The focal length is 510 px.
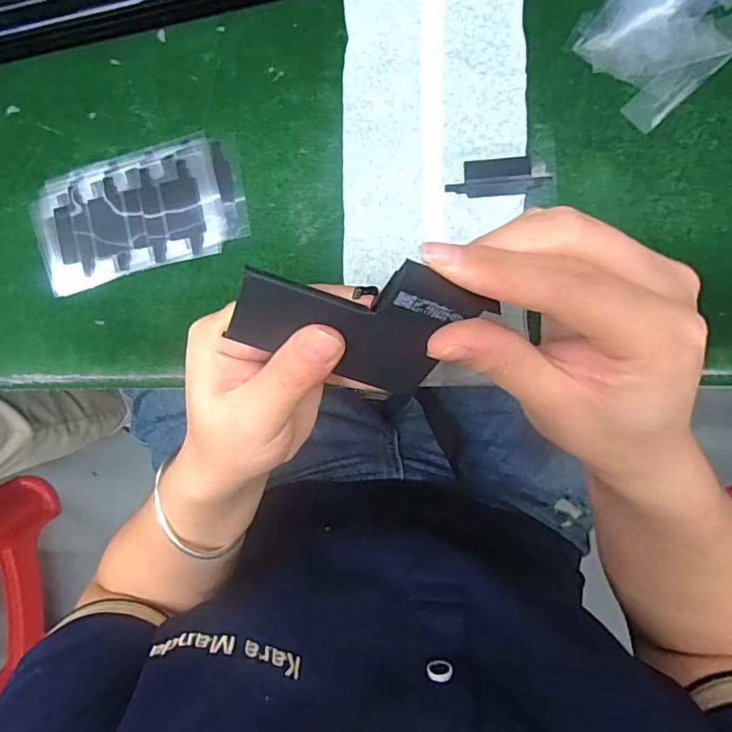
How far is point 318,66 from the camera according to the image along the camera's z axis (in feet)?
0.842

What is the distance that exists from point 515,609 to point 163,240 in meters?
0.270

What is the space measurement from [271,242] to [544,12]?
0.581 ft

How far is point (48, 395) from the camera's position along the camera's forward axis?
2.200 feet

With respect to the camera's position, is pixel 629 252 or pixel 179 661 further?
pixel 179 661

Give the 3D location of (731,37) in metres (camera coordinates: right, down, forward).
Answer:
(0.169, -0.158, 0.262)

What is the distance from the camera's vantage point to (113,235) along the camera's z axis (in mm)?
258

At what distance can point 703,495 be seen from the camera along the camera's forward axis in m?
0.231

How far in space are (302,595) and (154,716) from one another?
0.093 m

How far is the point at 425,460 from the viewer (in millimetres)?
494

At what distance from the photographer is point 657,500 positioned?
0.225 metres

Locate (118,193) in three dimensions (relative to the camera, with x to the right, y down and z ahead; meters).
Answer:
(-0.137, -0.095, 0.255)

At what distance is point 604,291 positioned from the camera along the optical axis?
0.515 feet

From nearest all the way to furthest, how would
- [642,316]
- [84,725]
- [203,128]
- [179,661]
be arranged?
[642,316]
[84,725]
[179,661]
[203,128]

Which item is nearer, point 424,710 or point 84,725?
point 84,725

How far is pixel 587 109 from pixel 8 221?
1.033 feet

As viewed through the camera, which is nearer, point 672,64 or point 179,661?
point 179,661

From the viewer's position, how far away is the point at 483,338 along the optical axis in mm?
172

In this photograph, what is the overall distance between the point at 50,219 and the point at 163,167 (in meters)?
0.071

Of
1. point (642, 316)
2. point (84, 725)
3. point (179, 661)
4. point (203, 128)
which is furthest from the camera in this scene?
point (203, 128)

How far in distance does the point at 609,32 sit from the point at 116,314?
11.40 inches

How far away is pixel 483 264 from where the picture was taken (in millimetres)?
159

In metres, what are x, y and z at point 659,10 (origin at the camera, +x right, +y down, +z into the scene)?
(0.138, -0.173, 0.260)
